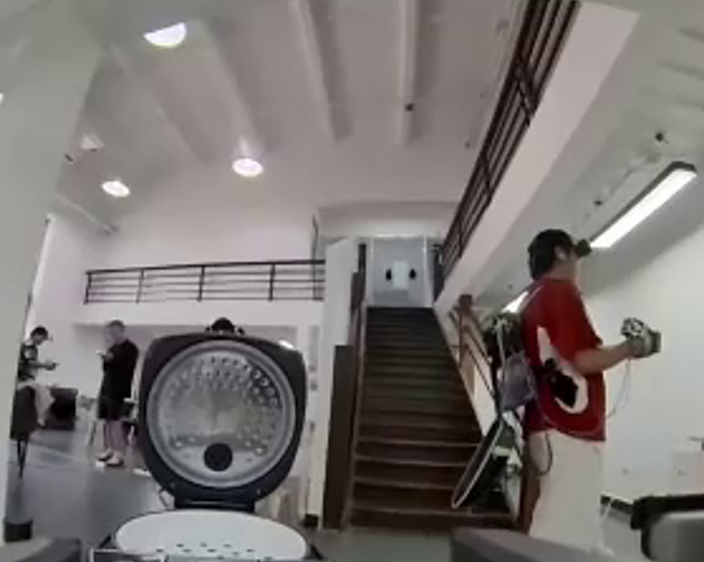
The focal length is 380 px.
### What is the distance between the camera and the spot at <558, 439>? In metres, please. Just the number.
1.38

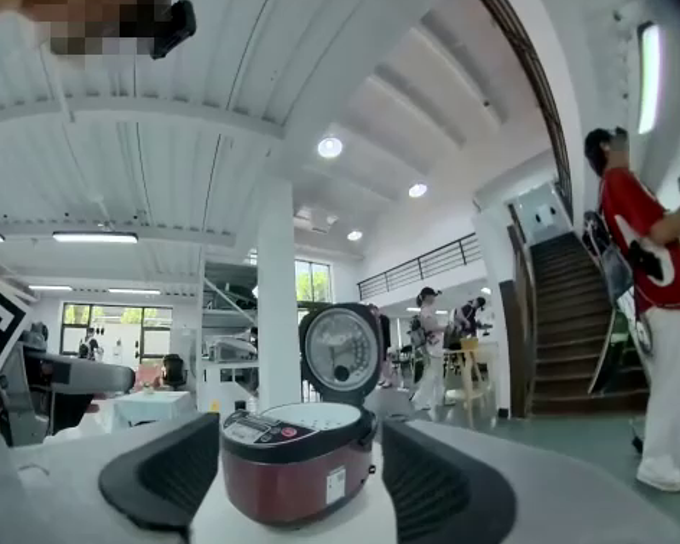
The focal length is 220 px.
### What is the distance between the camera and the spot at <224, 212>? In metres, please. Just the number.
2.46

